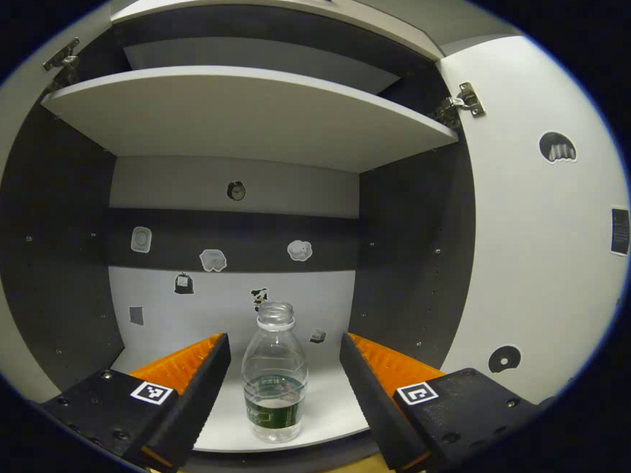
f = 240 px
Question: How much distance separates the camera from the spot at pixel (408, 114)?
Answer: 0.198 m, roughly.

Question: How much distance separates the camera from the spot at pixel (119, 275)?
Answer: 0.279 m, roughly.

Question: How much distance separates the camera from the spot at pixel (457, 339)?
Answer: 0.200 m, roughly.

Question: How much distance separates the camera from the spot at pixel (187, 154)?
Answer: 0.309 m, roughly.

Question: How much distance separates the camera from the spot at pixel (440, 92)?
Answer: 0.221 m, roughly.

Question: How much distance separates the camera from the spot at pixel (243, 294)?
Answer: 0.359 m, roughly.

